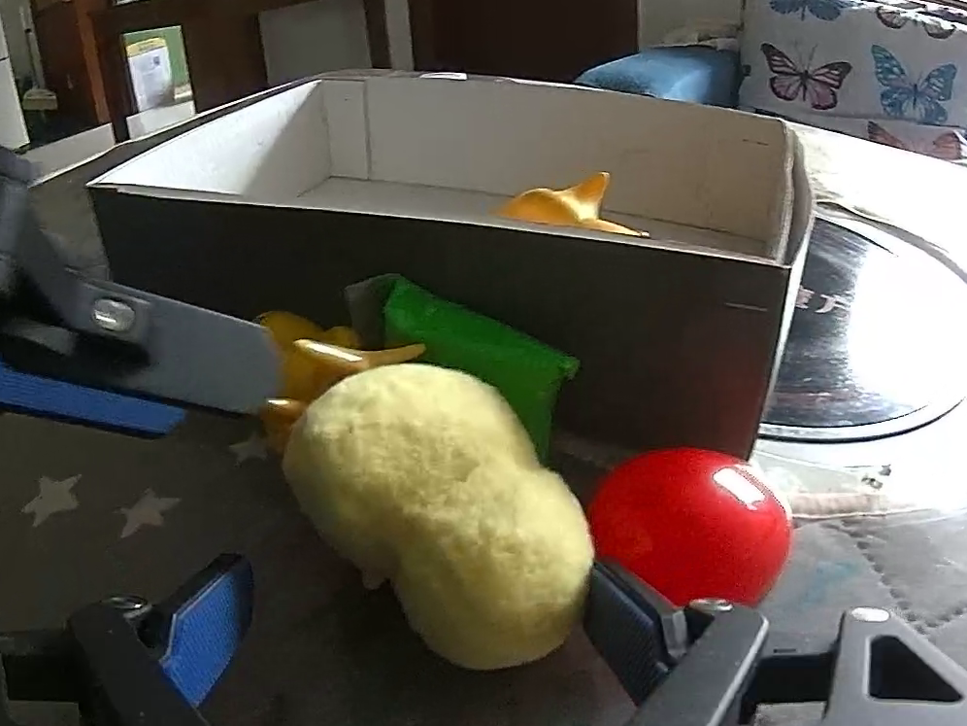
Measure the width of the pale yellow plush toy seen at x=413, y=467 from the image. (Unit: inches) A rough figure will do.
2 in
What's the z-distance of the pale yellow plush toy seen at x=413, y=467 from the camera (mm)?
155 mm
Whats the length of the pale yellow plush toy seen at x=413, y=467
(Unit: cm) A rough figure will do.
8 cm
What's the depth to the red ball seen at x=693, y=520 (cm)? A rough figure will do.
17 cm
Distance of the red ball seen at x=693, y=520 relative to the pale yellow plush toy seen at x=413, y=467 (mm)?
73 mm
